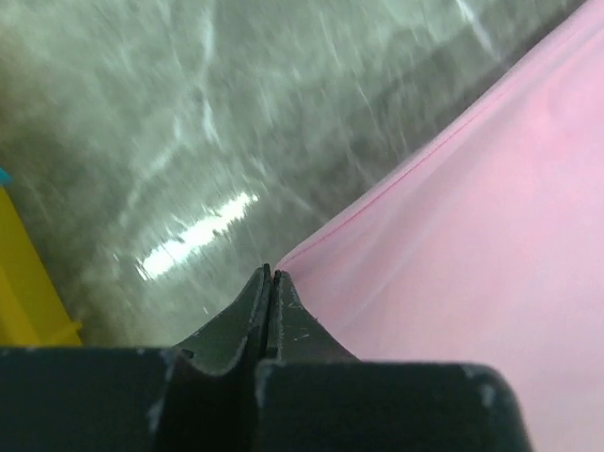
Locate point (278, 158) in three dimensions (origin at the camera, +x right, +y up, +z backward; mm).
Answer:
(-12, 34, -214)

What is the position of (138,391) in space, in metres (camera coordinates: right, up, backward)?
(-0.013, -0.013, -0.032)

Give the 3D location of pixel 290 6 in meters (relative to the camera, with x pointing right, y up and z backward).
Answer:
(-0.006, 0.109, -0.208)

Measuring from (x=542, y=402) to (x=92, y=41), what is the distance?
29.7cm

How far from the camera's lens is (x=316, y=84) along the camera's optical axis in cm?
21.2

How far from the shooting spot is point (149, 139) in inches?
8.21

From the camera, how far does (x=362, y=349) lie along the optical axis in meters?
0.218

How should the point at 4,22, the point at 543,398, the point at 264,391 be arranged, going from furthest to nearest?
the point at 543,398
the point at 4,22
the point at 264,391

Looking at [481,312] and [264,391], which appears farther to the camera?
[481,312]

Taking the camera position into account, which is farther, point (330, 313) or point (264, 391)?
point (330, 313)

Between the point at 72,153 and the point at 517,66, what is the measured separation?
229mm

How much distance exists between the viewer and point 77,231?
0.690 ft

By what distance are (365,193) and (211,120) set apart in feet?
0.285

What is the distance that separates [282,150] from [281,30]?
5.9cm

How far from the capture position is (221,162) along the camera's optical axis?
0.696 feet

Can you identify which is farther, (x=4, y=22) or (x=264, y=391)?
(x=4, y=22)

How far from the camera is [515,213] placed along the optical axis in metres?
0.213

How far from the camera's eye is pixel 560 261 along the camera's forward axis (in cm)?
21.6

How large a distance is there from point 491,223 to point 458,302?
0.044m

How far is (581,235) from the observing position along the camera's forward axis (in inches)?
8.44

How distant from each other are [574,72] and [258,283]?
0.193m

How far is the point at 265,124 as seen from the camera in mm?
212

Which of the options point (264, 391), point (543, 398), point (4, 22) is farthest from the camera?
point (543, 398)
